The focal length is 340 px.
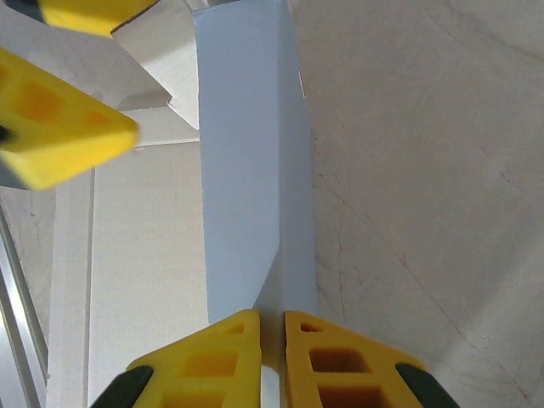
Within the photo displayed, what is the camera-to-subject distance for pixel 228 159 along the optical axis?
0.326 ft

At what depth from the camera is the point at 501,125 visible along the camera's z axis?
0.204 m

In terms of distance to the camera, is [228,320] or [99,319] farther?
[99,319]

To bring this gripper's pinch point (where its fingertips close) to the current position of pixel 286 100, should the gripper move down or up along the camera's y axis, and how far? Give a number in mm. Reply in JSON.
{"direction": "up", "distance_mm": 66}

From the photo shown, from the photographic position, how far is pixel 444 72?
21.4 cm

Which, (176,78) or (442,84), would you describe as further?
(442,84)

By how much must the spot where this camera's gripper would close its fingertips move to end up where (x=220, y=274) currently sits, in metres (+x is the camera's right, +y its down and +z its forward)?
(-0.015, -0.015, 0.005)

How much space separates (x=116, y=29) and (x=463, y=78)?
20.3 cm

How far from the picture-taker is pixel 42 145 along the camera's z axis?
0.088m

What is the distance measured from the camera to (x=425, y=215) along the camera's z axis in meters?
0.207

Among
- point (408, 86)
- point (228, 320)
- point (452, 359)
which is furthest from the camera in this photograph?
point (408, 86)

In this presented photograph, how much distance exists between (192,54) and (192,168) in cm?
12.3

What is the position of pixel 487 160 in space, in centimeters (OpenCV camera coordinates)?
(13.5, -2.8, 20.4)

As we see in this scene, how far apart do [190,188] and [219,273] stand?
14.6cm

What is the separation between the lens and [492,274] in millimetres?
197

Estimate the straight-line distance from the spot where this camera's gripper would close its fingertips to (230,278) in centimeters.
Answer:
1.9

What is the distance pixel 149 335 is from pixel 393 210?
0.604 ft

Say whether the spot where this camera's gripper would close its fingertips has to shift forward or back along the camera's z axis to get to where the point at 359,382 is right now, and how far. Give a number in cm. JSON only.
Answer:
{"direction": "back", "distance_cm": 3.5}

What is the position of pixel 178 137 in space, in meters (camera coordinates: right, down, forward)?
(-0.065, -0.049, 0.241)

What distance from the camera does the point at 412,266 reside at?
0.205 metres

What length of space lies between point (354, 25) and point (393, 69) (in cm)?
4.1

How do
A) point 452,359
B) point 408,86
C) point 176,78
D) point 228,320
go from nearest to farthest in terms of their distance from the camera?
point 228,320 < point 176,78 < point 452,359 < point 408,86

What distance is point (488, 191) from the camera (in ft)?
0.662

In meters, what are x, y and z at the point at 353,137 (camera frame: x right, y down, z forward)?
(0.056, -0.045, 0.219)

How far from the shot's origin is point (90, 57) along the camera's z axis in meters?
0.261

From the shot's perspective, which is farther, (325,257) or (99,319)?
(99,319)

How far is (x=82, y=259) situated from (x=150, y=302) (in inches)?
2.46
